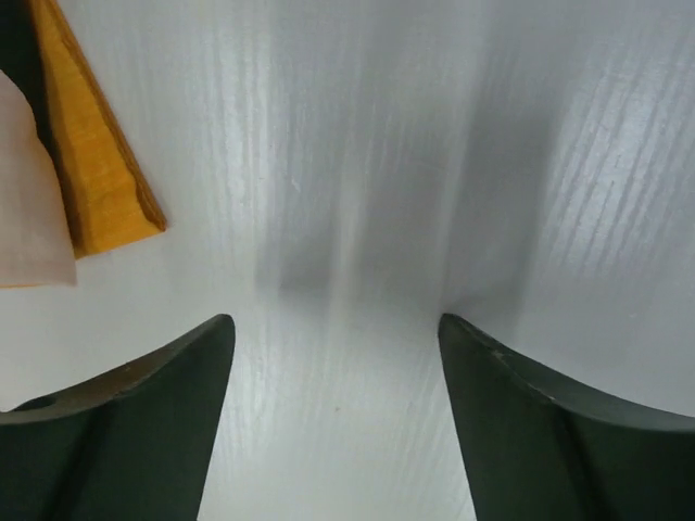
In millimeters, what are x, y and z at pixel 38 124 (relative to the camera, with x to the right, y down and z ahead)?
(-115, -52, 156)

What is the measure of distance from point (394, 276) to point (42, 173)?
132mm

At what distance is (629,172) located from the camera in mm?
113

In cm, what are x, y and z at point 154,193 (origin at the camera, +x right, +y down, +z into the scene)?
(-7.2, -2.6, 15.7)

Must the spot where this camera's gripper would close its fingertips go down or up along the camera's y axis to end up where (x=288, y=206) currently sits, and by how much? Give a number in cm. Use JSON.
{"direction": "up", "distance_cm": 4.0}

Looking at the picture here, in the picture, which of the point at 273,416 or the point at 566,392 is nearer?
the point at 566,392

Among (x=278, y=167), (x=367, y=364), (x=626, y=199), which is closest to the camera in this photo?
(x=626, y=199)

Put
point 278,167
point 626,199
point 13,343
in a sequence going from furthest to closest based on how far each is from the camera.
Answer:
point 13,343 > point 278,167 > point 626,199

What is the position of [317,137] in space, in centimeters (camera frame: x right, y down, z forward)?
(-0.9, -3.9, 13.1)

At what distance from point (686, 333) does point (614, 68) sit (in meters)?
0.083

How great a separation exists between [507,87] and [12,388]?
29.9 cm

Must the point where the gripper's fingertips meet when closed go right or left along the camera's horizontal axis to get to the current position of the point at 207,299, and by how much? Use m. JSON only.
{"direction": "left", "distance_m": 0.053}

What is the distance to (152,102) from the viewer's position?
141 millimetres

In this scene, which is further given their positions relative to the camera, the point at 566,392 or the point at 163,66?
the point at 163,66

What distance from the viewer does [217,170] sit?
146 millimetres

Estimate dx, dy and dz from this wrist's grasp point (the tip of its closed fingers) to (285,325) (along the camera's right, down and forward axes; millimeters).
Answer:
(-21, 4, 20)

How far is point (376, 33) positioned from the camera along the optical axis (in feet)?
0.375

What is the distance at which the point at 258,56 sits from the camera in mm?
125

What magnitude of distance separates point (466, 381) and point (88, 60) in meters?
0.158

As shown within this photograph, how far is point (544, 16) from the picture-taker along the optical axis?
103 millimetres

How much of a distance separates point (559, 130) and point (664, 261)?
0.049 meters

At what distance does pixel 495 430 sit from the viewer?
0.098 meters

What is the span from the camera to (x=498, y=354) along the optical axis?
0.105 metres

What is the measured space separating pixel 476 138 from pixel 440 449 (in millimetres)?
127

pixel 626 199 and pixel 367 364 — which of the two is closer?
pixel 626 199

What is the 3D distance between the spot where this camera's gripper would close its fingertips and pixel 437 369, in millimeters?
43

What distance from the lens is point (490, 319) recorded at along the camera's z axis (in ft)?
0.472
